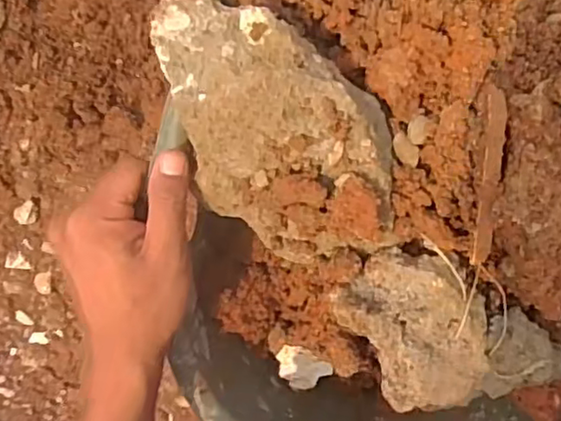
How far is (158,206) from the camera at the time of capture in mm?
351

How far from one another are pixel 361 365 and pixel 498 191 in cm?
15.1

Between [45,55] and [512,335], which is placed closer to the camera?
[512,335]

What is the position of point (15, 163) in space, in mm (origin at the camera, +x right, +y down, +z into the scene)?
(-586, -111, 1465)

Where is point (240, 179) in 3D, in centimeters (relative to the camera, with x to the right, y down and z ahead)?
(-2.1, -1.8, 34.8)

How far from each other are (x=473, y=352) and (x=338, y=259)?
0.332 ft

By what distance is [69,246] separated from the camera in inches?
13.90

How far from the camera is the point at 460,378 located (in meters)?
0.37

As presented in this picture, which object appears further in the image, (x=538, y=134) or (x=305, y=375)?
(x=305, y=375)

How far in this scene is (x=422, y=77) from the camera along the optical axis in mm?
335

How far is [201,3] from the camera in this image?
0.32m

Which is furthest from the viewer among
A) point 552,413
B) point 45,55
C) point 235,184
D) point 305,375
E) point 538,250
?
point 45,55

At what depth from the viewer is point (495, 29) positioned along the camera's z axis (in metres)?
0.34

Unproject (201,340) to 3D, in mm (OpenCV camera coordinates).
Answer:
(-52, 89, 443)

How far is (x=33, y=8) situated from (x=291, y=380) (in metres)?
1.18

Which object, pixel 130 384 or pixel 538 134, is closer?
pixel 538 134

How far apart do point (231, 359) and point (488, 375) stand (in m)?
0.19

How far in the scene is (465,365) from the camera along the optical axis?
0.37 metres

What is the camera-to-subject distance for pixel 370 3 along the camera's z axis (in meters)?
0.36

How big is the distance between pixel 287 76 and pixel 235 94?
0.098ft

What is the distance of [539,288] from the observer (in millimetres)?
330

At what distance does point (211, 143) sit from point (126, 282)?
8.8 cm

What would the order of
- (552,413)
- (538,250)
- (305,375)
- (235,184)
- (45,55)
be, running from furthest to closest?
(45,55)
(305,375)
(552,413)
(235,184)
(538,250)
